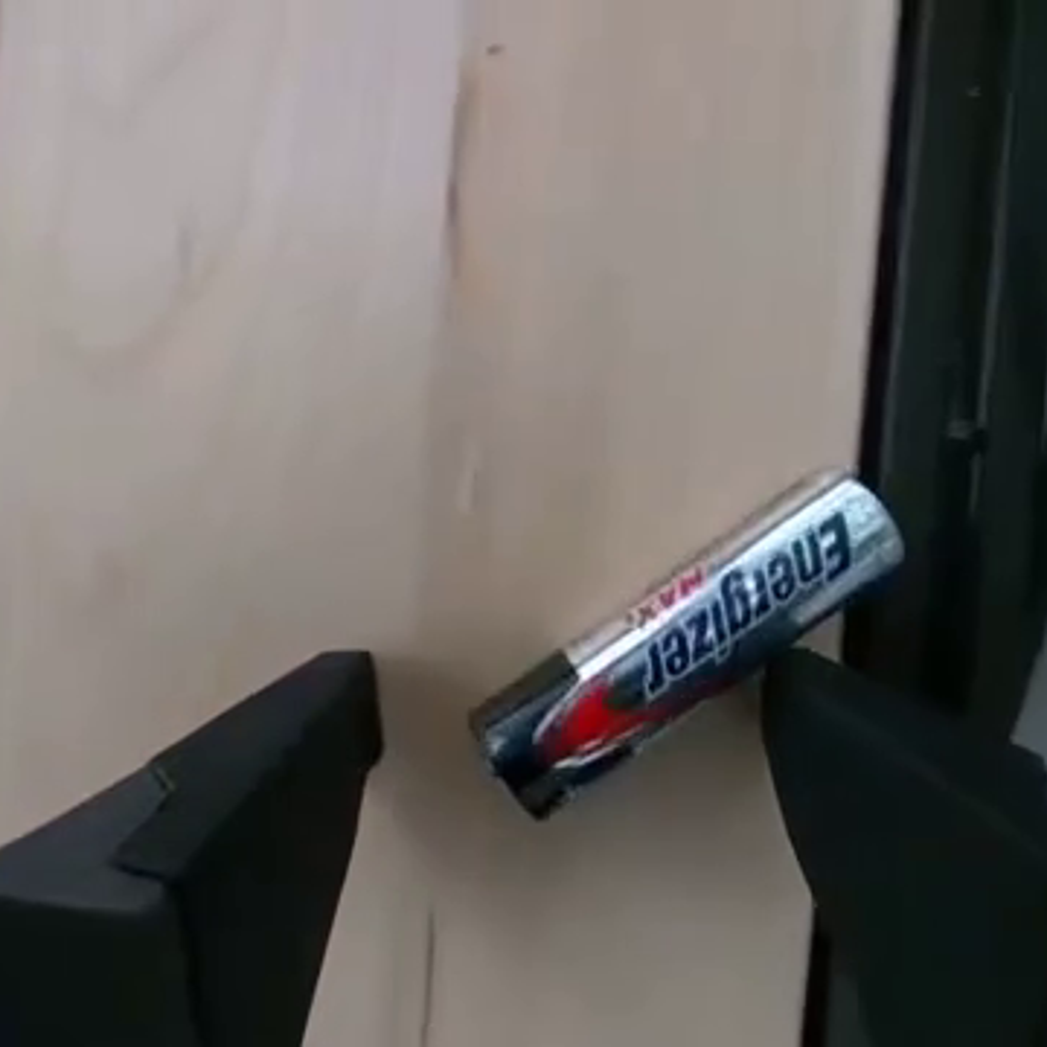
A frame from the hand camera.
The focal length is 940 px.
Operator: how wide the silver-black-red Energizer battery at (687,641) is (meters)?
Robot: About 0.013 meters.
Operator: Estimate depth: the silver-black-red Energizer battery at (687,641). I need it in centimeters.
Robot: About 10.0 centimeters.
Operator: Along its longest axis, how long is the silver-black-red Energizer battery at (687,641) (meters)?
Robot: About 0.051 meters.
